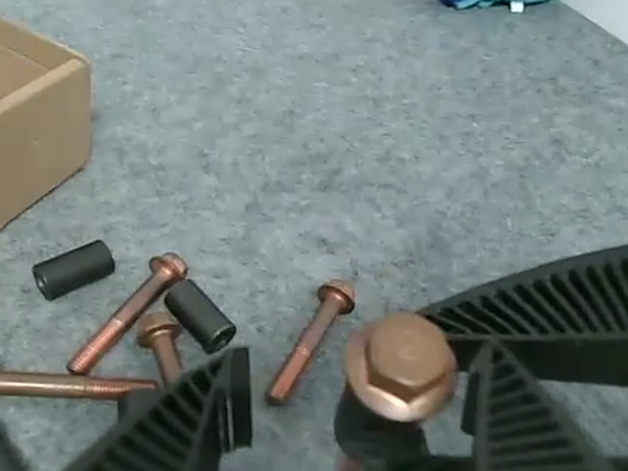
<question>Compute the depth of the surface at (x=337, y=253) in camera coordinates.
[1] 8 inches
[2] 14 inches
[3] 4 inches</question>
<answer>2</answer>
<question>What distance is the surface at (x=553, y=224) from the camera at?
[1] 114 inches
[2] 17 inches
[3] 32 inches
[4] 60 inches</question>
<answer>2</answer>
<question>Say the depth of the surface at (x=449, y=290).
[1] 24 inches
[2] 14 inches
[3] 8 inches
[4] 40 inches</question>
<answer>2</answer>
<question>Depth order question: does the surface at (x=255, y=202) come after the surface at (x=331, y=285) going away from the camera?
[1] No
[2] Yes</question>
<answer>2</answer>
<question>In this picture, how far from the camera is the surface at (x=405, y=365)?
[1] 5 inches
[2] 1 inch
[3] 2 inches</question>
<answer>1</answer>
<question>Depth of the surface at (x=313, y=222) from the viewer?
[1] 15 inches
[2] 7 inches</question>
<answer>1</answer>
